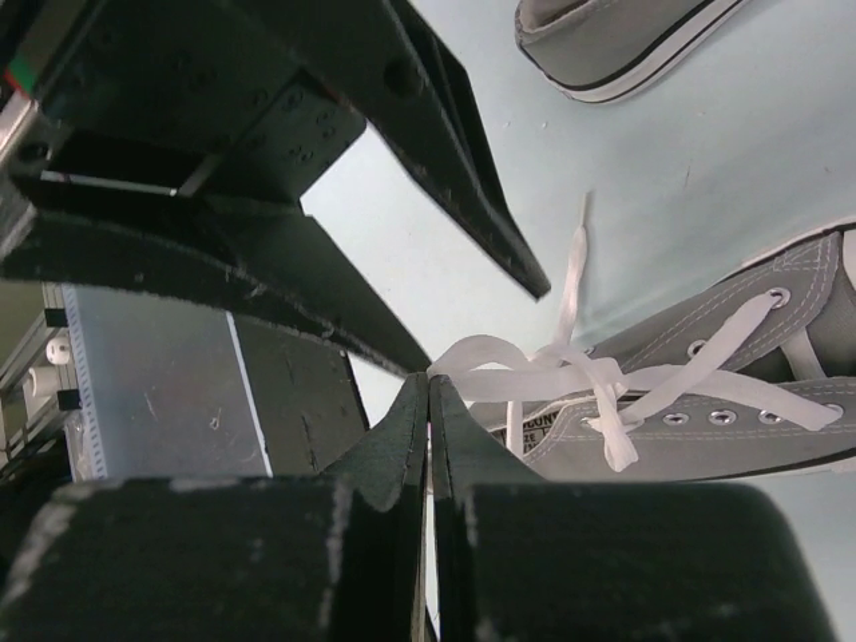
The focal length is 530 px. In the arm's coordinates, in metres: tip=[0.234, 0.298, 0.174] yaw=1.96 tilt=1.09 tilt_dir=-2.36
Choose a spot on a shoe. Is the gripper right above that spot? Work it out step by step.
Shoe: at (602, 50)
Going straight down, the gripper lands at: (480, 379)
Offset right in the picture ≈ 0.019 m
Offset up in the picture ≈ 0.144 m
Picture right, in the arm's axes = (cos(yaw), sin(yaw)) = (cos(1.96), sin(1.96)) = (-0.379, 0.925)
Picture up, in the arm's axes = (-sin(yaw), cos(yaw)) = (-0.925, -0.379)
Move = offset right × picture right + offset up × picture up = 0.019 × (-0.379, 0.925) + 0.144 × (-0.925, -0.379) = (-0.140, -0.037) m
Target = tip + move = (0.234, 0.298) + (-0.140, -0.037) = (0.094, 0.261) m
Distance to move = √((-0.140)² + (-0.037)²) = 0.145 m
Lined up (within 0.02 m)? 0.145 ≥ 0.02, so no
